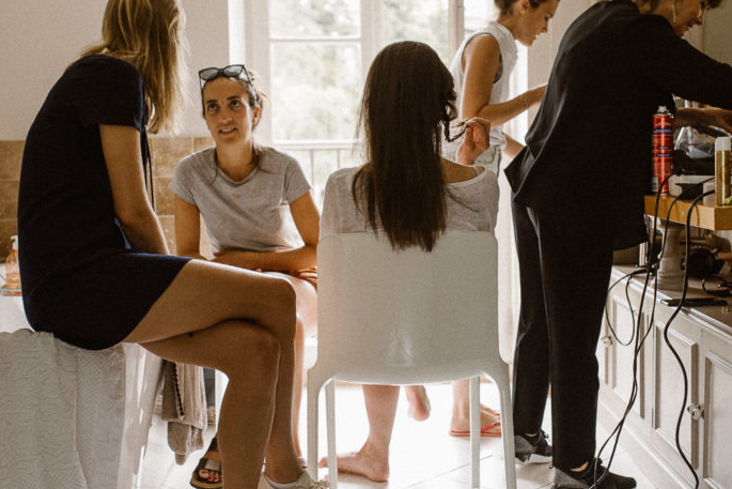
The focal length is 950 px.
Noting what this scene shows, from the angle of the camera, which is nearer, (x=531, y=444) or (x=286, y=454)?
(x=286, y=454)

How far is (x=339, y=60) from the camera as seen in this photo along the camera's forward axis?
4.21 m

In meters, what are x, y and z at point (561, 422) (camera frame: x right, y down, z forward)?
(0.52, 0.48, 2.53)

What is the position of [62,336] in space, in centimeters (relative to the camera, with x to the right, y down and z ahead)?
(-67, 20, 213)

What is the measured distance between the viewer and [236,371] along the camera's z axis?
2103 millimetres

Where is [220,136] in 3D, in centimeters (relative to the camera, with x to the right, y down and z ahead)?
(-45, -34, 299)

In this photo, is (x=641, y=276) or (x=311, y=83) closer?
(x=641, y=276)

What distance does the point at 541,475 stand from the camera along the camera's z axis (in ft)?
9.29

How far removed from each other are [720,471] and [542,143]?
3.08ft

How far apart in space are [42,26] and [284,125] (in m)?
1.08

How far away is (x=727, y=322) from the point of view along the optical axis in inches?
88.3

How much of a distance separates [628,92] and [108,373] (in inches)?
56.8

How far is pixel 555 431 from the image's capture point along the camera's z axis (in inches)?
101

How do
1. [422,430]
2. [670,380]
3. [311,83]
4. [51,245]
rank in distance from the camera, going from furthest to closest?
[311,83]
[422,430]
[670,380]
[51,245]

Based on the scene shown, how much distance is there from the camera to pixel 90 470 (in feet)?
7.16

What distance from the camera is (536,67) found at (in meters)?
3.92

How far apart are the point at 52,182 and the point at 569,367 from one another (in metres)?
1.36

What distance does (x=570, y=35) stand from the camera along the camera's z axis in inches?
99.4

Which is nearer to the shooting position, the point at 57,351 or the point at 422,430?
the point at 57,351

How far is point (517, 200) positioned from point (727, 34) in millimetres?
1145

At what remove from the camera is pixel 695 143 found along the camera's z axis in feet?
8.37

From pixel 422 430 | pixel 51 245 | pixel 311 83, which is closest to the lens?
pixel 51 245

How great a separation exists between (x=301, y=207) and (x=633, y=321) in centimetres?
110
